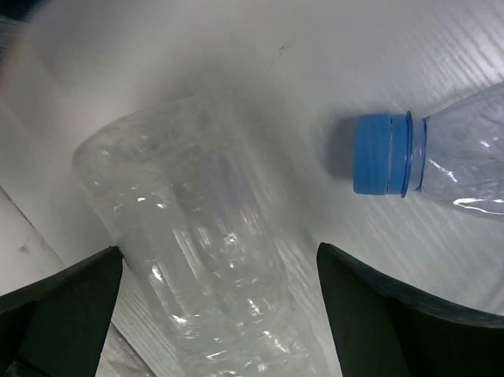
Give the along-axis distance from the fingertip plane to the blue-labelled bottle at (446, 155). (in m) Approx. 0.023 m.
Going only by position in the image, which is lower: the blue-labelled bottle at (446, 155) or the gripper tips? The gripper tips are lower in the image.
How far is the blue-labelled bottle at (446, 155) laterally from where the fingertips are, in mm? Estimate: 93 mm to the right.
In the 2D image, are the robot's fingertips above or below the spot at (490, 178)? The robot's fingertips appear below the spot at (490, 178) in the 2D image.
